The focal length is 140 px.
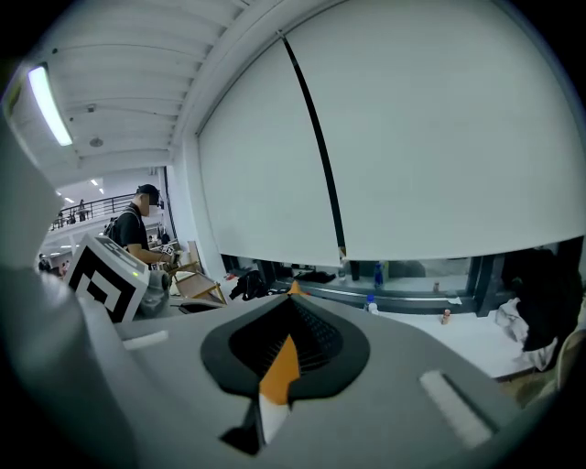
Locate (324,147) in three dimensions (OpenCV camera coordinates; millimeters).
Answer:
(172, -455, 667)

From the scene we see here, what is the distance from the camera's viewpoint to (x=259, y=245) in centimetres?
119.2

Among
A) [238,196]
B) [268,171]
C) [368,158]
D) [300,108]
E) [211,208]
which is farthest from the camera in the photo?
[211,208]

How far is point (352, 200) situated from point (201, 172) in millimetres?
2085

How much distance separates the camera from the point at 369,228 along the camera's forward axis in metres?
0.627

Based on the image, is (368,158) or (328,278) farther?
(328,278)

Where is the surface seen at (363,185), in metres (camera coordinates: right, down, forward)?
(0.337, -0.221, 0.602)

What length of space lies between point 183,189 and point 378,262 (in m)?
2.749

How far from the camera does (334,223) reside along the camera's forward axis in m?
0.734

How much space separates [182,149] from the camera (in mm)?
1606

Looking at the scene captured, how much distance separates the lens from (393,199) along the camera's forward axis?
531mm

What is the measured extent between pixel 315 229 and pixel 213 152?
1.548m

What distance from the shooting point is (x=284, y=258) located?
3.396 ft

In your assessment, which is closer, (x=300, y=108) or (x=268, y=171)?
(x=300, y=108)

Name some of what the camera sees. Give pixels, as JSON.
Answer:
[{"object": "long white sill", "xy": [475, 344]}, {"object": "strip light", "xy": [48, 104]}]

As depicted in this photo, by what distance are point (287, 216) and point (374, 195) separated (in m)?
0.546

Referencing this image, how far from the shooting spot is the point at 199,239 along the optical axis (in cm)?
174.3

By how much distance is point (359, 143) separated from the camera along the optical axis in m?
0.558
